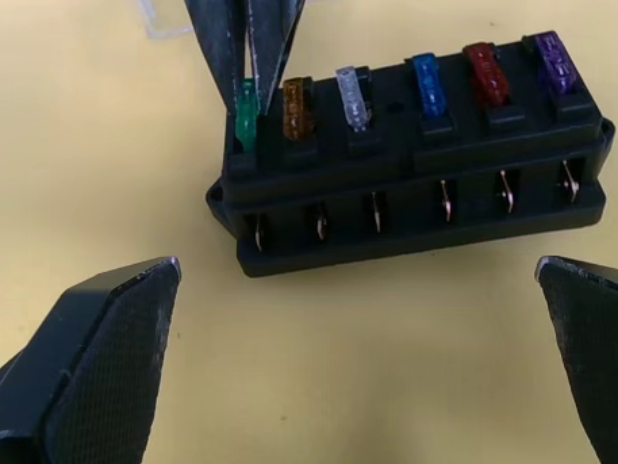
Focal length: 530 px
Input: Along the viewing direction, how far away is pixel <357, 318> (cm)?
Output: 14.1 cm.
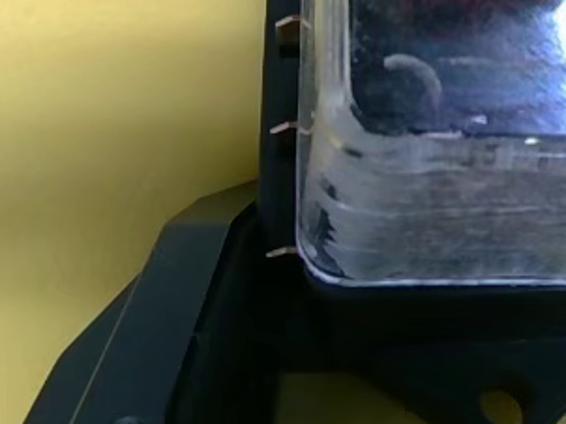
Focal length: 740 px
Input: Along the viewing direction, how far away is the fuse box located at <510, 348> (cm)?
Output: 7.3 cm.
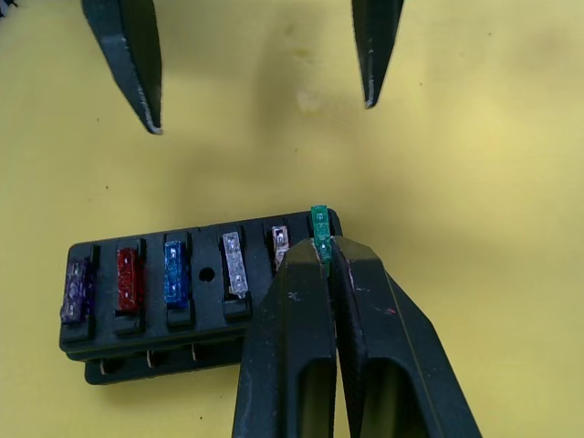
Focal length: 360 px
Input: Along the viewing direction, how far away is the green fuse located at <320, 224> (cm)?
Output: 10.7 cm.
